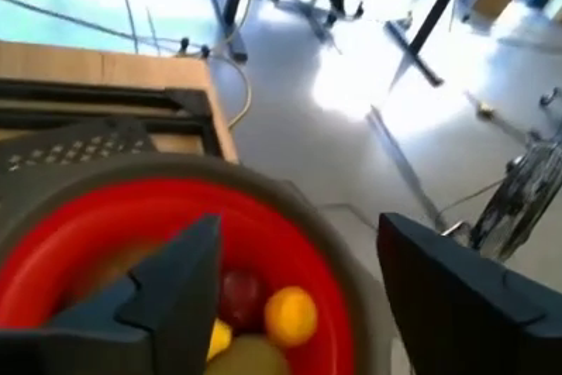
Tool tip moves 5 cm along its heading. Still short of the fruit at 290,310 afterwards? True or false? true
Teleop question: on the wrist feed, do I drive up or down to aim at the fruit at 290,310? down
